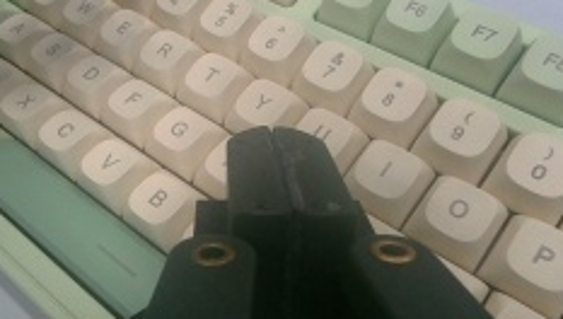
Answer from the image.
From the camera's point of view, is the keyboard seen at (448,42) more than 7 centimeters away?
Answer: Yes.
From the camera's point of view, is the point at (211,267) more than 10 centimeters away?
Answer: No.
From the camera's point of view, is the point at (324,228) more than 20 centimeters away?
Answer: No.
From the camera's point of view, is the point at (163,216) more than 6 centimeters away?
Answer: Yes.
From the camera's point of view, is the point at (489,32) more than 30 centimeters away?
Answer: No.
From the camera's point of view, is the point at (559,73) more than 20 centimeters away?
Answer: No.
